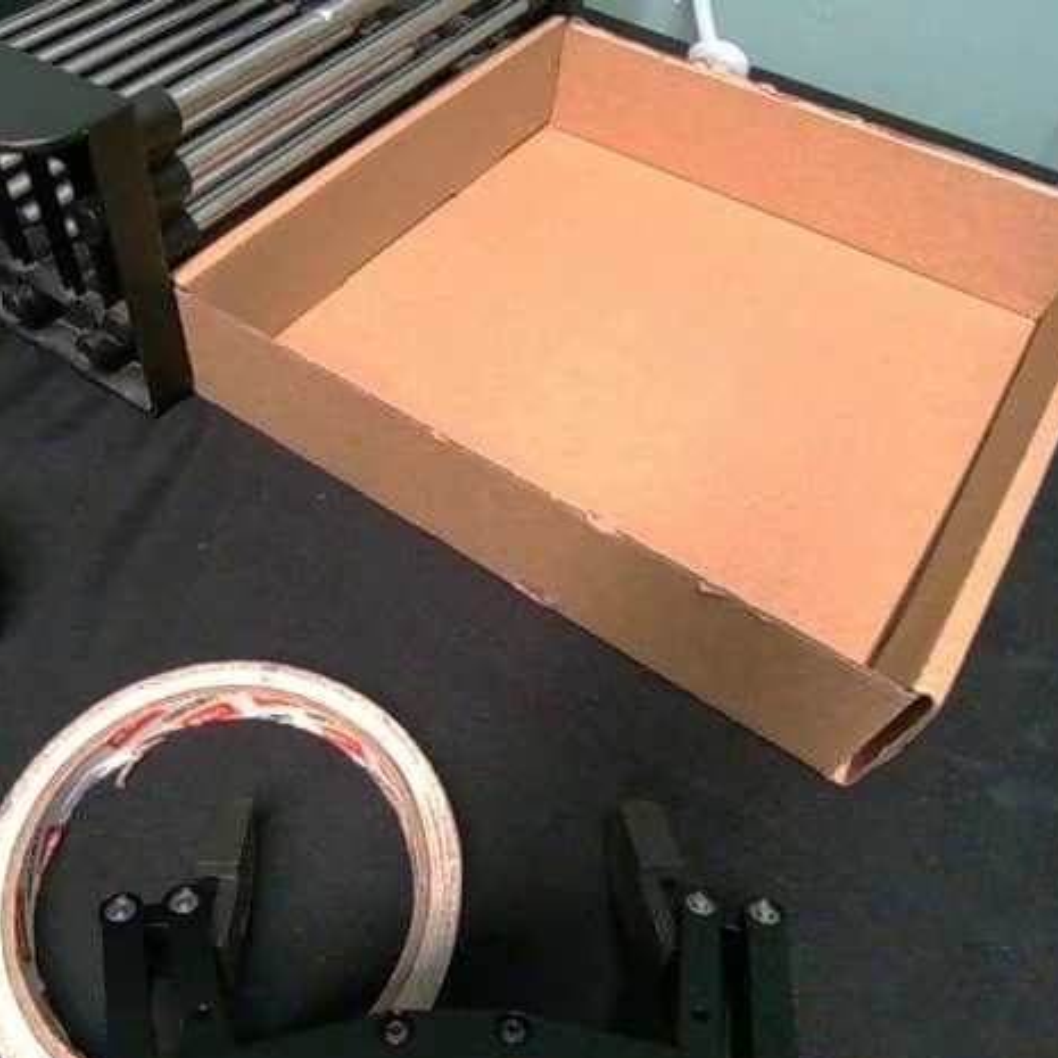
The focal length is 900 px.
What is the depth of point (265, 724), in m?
0.199
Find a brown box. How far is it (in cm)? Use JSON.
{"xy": [713, 353], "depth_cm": 27.3}
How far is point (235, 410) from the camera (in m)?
0.251
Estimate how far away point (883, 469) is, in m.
0.247
